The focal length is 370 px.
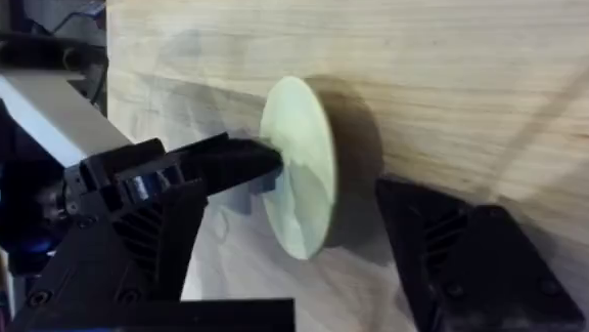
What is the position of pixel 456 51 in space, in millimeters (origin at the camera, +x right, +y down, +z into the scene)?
(76, -53, 175)

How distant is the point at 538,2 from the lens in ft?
0.49

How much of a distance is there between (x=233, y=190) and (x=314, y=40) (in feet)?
0.50

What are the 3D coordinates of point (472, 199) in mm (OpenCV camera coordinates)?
(82, 15, 175)

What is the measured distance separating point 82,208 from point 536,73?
0.26 metres

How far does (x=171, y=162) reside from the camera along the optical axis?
9.04 inches

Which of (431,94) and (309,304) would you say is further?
(309,304)

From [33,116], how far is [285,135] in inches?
6.81

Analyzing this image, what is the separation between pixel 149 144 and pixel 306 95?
5.60 inches

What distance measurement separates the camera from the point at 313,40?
0.24 metres

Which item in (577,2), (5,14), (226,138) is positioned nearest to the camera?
(577,2)

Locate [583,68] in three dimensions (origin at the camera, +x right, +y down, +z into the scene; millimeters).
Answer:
(108, -37, 140)

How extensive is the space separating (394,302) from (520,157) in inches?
4.14

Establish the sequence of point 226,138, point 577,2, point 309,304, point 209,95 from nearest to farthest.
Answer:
point 577,2 < point 309,304 < point 226,138 < point 209,95

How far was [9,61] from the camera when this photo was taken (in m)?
0.26

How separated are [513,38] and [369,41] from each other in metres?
0.07

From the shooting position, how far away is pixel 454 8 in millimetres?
174

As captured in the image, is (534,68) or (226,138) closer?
(534,68)

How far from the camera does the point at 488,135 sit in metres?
0.17

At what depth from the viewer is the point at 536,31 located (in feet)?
0.49

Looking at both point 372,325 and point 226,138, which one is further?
point 226,138

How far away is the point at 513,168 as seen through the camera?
0.529ft

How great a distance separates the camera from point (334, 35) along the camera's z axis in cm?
23.0
